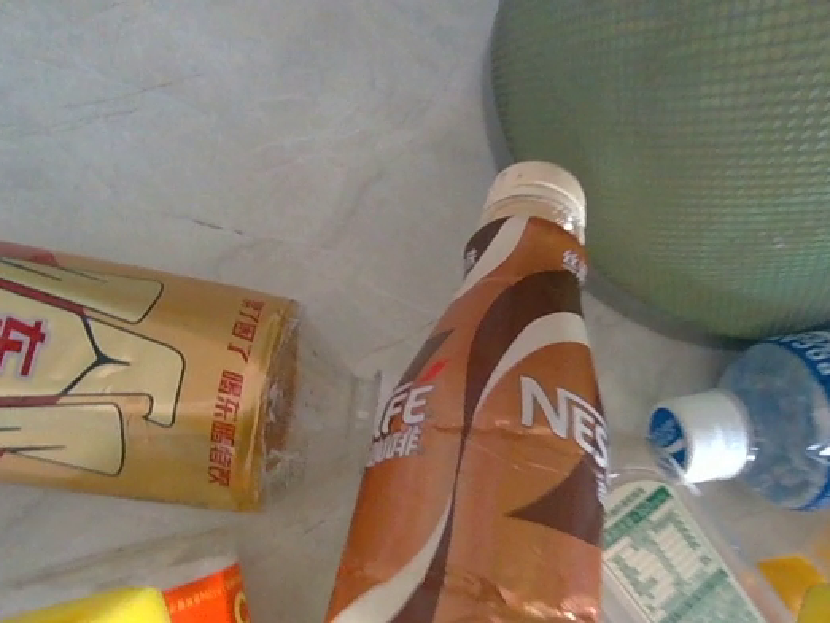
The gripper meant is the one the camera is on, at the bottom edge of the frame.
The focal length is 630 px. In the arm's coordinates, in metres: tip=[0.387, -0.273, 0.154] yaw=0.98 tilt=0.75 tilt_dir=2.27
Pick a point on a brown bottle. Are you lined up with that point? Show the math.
Brown bottle: pixel (471, 541)
Where the gripper would land if it went straight down: (453, 607)
Error right in the picture ≈ 0.004 m
Error up in the picture ≈ 0.012 m
Picture right, in the arm's axes = (cos(yaw), sin(yaw)) = (cos(0.98), sin(0.98)) = (0.557, 0.830)
Picture up, in the arm's axes = (-sin(yaw), cos(yaw)) = (-0.830, 0.557)
Move = error right · picture right + error up · picture up = 0.004 · (0.557, 0.830) + 0.012 · (-0.830, 0.557) = (-0.008, 0.010) m
New position = tip + move = (0.387, -0.273) + (-0.008, 0.010) = (0.379, -0.263) m
Length of the move = √((-0.008)² + 0.010²) = 0.013 m
Lined up (within 0.02 m)? 0.013 < 0.02, so yes
